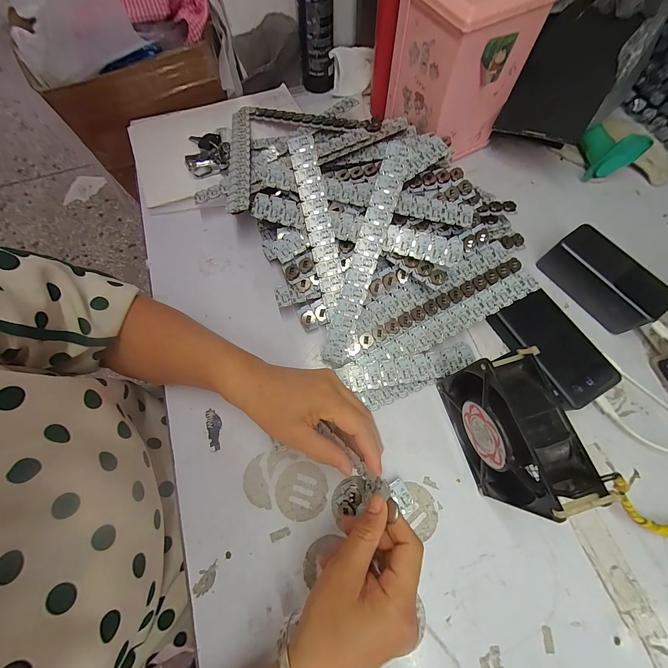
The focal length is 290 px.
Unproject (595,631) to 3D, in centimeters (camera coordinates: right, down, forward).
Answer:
(23.8, 27.1, 26.2)

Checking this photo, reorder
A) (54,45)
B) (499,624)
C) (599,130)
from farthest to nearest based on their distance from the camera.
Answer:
(54,45)
(599,130)
(499,624)

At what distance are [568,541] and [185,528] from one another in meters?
0.380

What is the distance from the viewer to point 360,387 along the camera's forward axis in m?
0.329

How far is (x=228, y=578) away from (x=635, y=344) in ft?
1.735

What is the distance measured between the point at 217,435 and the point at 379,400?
0.186 metres

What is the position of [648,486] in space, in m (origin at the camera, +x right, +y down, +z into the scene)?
(0.330, 0.161, 0.303)

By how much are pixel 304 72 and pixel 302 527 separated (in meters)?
0.688

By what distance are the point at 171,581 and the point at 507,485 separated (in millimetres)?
346

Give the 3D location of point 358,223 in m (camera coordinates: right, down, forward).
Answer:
(0.028, -0.128, 0.334)

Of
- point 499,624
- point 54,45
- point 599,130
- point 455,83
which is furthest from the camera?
point 54,45

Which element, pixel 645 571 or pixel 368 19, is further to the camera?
pixel 368 19

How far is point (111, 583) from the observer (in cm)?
20.1

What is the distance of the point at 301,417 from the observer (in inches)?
9.38

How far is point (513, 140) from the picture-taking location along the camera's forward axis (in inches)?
18.05

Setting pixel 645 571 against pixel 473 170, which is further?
pixel 473 170

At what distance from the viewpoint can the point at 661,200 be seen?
0.430 metres

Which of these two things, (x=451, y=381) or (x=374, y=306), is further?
(x=374, y=306)

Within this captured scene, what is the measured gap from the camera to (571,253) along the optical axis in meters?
0.353

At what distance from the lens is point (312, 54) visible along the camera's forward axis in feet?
1.576

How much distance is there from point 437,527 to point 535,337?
236 mm

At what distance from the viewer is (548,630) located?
262 mm

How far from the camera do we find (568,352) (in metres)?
0.331
